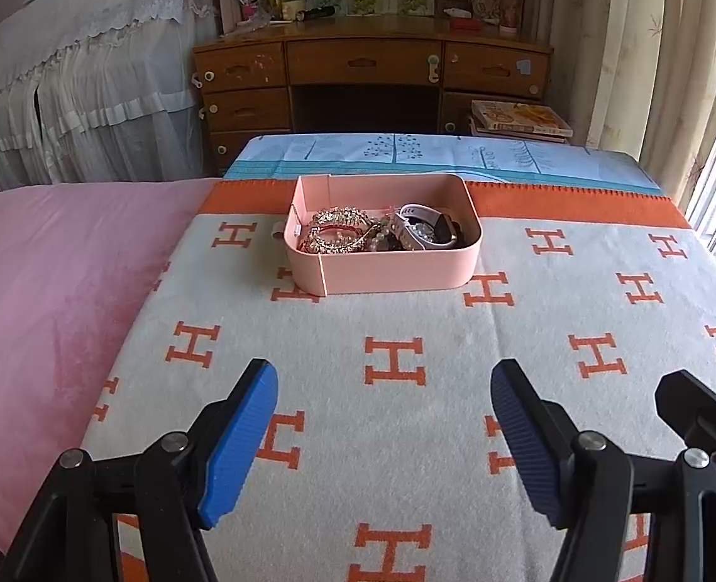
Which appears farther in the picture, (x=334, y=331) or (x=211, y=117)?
(x=211, y=117)

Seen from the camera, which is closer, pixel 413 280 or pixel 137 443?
pixel 137 443

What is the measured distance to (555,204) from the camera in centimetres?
43.2

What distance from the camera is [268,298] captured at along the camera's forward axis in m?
0.35

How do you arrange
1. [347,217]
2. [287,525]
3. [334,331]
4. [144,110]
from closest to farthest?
[287,525] → [334,331] → [347,217] → [144,110]

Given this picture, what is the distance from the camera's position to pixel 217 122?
4.151ft

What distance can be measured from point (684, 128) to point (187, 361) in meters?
0.74

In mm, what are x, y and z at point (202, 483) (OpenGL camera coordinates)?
(-33, -41, -70)

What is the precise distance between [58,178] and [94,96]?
510mm

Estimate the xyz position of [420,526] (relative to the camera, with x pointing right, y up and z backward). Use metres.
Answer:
(0.037, -0.152, -0.212)

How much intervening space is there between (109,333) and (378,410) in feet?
1.48

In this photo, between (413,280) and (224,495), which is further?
(413,280)

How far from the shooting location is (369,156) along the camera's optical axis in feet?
1.75

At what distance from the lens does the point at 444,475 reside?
9.26 inches

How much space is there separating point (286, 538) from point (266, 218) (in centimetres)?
34.1

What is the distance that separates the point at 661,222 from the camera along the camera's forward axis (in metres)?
0.40

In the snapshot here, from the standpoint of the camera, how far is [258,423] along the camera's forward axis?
0.10m

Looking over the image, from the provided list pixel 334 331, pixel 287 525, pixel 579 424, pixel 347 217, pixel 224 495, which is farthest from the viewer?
pixel 347 217

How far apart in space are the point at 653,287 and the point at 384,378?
304 mm

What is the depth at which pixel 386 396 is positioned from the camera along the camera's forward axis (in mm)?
280

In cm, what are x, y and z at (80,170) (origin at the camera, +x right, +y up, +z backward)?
(-120.6, 47.8, -128.4)

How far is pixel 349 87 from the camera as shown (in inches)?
47.87

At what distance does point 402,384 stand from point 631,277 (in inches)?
10.85
